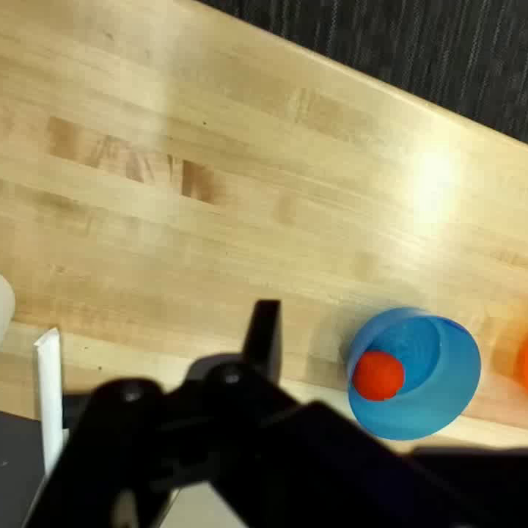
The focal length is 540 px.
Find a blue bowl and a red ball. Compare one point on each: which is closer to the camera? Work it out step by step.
Blue bowl: pixel (441, 395), depth ≈ 49.7 cm
Red ball: pixel (378, 375), depth ≈ 44.7 cm
Compare the depths: 44.7 < 49.7
Closer: red ball
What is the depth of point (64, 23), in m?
0.35
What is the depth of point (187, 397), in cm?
11.3
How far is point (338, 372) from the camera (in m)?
0.49
